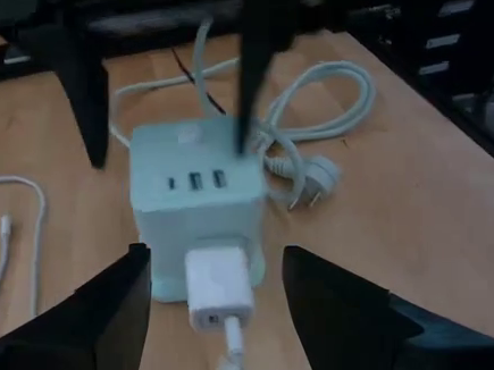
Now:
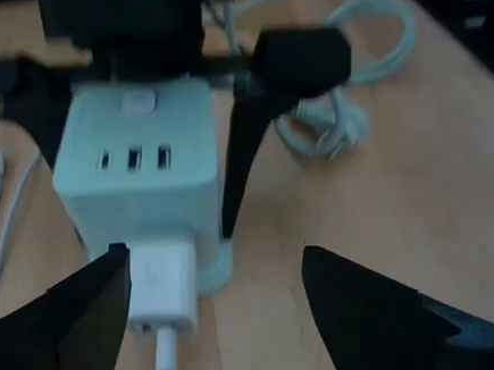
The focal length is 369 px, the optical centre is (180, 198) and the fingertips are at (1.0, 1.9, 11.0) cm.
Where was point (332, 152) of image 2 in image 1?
[310, 201]
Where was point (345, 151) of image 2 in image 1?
[322, 198]
